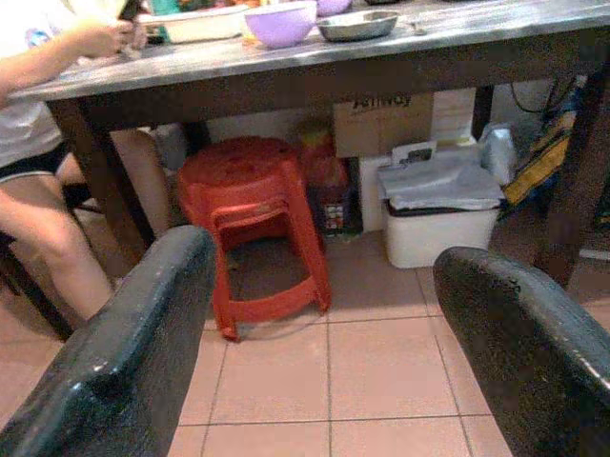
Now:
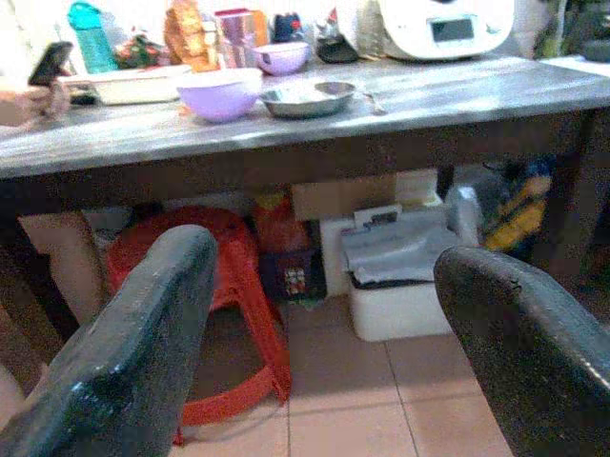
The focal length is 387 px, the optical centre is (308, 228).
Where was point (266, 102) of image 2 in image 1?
[321, 26]
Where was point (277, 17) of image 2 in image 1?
out of view
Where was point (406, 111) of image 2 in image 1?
[444, 32]
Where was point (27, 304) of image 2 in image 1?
[116, 209]
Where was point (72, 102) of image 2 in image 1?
[147, 41]
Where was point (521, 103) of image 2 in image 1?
[550, 21]
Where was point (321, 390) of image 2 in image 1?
[357, 305]
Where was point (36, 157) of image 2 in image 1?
[132, 75]
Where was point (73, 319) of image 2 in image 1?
[150, 228]
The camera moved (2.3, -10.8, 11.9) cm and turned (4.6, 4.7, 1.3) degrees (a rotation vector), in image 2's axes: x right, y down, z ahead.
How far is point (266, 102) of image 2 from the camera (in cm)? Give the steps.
Match in image 1: (321, 26)
Lens distortion: small
Without the rotation = (321, 26) rotated by (-4.6, -4.7, -1.3) degrees = (285, 64)
Disparity in y = 64 - 102 = -38 px
Pixels from centre = 64 - 228 = -164 px
Depth = (focal length * move down - pixels from centre * move ahead) / disparity = (387 * (-10.8) - (-164) * 11.9) / (-38) = (-4179.6 - (-1951.6)) / (-38) = -2228 / (-38) = 58.6 cm
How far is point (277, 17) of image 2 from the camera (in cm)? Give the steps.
Match in image 1: out of view, so can't triangulate
Depth by eye ≈ 103.7 cm
